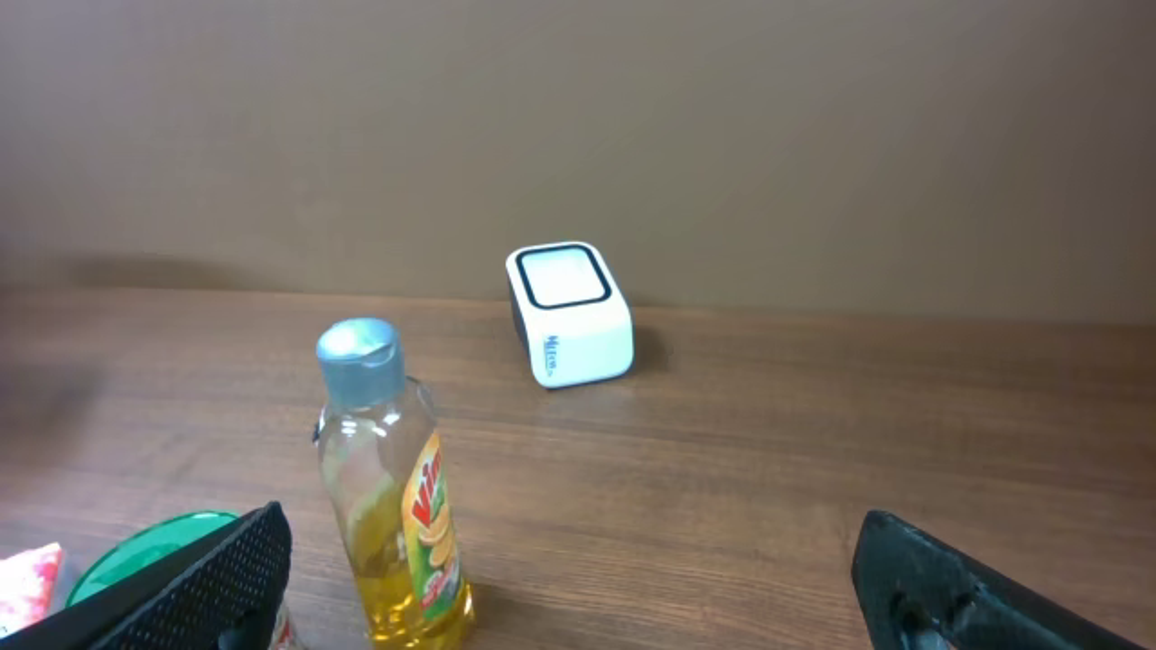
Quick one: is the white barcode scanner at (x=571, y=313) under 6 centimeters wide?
No.

